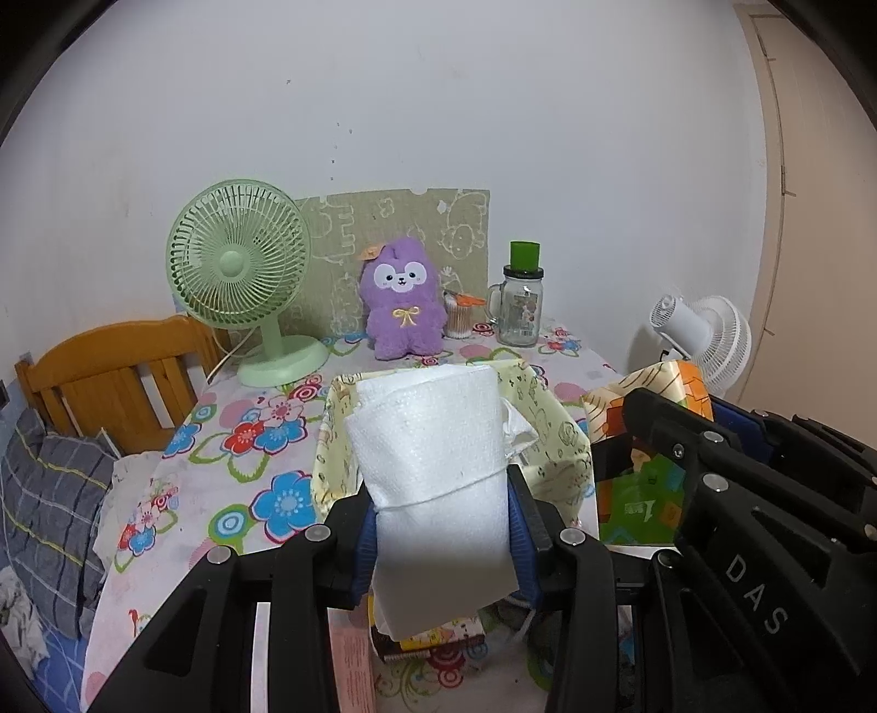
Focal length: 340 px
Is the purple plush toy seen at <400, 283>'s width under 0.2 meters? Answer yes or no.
yes
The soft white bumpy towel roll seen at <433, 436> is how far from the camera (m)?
0.094 meters
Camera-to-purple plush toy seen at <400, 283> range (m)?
0.549 meters
